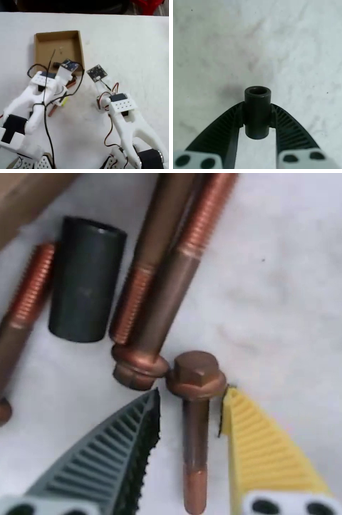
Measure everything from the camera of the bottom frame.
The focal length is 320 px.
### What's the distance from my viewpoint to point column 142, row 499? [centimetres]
14.9 centimetres

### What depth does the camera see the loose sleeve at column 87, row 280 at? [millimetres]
98 millimetres

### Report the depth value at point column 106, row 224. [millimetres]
104 millimetres

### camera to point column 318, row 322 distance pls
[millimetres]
116 millimetres

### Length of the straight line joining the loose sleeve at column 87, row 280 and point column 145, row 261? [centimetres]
1.9 centimetres

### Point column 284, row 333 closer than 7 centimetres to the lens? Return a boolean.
false

